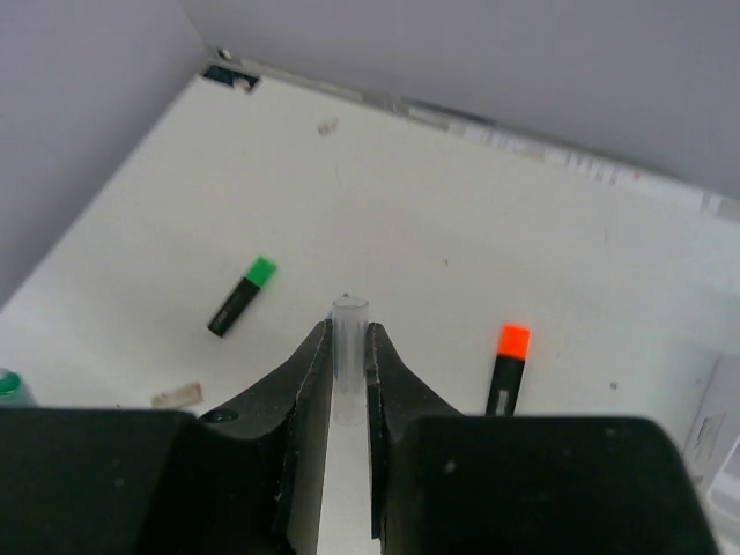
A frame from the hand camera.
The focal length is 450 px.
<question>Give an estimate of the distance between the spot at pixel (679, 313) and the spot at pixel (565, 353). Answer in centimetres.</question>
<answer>Approx. 11.8 centimetres.</answer>
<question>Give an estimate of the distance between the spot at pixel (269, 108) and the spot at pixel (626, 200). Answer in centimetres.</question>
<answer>Approx. 49.0 centimetres.</answer>
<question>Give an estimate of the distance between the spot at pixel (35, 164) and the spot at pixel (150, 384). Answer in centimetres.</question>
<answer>Approx. 35.7 centimetres.</answer>
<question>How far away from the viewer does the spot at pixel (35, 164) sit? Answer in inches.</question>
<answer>Approx. 24.1 inches.</answer>
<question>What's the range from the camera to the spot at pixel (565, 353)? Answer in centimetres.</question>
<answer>Approx. 44.9 centimetres.</answer>
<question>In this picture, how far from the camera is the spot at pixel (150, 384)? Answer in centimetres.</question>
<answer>Approx. 52.0 centimetres.</answer>
